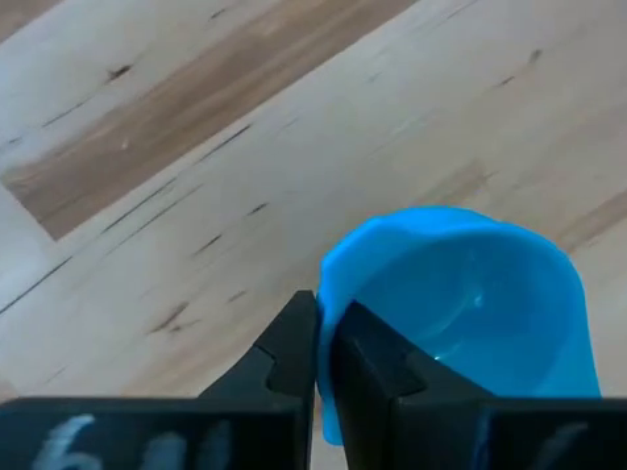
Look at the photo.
[request] Tell me how far into the scene the surface at column 344, row 328 sits, measured from the camera. Report lengths in mm. No need to be exact.
[reply] 85 mm.
[request] The surface at column 307, row 196 is how far from the camera? Report lengths in mm. No need to be exact.
[reply] 124 mm.
[request] What's the straight distance from the surface at column 344, row 328 over to the surface at column 622, row 291? Report lengths in mm. No need to be exact.
[reply] 134 mm.
[request] How much distance separates the camera from the surface at column 380, row 78? Report lengths in mm. No need to be exact.
[reply] 118 mm.
